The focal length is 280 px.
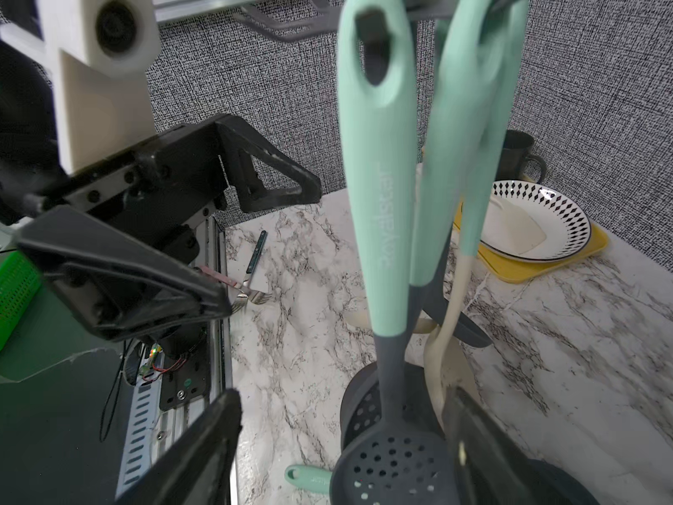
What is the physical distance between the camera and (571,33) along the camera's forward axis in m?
0.502

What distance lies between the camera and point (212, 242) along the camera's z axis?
0.672 m

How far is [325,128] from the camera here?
2.238ft

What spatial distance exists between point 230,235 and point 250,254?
0.094 meters

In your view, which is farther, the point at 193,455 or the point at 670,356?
the point at 670,356

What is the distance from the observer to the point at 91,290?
0.451 ft

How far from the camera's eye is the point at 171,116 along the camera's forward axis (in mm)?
573

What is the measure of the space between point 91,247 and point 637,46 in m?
0.718

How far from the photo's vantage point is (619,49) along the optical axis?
0.445m

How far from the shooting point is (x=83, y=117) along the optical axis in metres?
0.135

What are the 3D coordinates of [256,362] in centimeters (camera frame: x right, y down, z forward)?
(-12.8, 16.4, 46.2)

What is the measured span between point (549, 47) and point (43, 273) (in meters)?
0.801

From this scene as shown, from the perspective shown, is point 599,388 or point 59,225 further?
point 599,388

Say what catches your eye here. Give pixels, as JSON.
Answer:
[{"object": "skimmer", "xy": [385, 261]}]

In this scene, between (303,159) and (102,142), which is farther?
(303,159)

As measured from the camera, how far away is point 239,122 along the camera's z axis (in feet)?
0.616

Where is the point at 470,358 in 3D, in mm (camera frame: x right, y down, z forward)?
(196, 144, 411)

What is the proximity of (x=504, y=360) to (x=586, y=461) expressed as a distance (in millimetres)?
122
